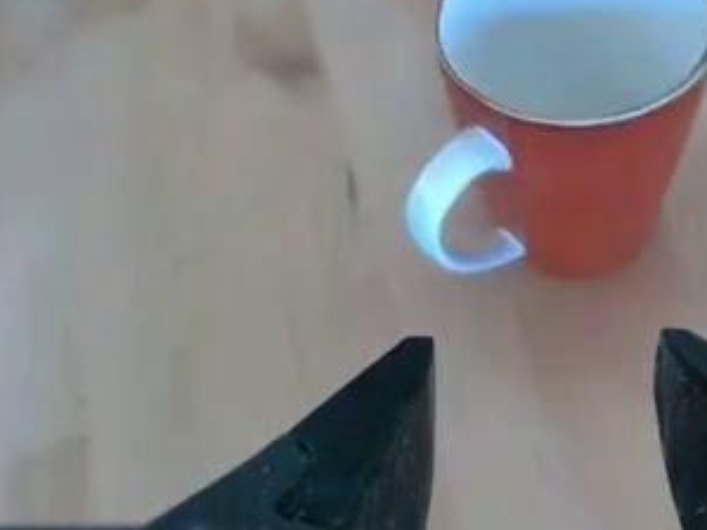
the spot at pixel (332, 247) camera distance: 36.2 centimeters
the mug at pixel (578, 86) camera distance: 23.8 centimeters
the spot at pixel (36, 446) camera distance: 34.9 centimeters
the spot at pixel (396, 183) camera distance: 37.1 centimeters
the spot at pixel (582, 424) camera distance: 29.1 centimeters
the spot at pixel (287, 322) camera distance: 34.8 centimeters
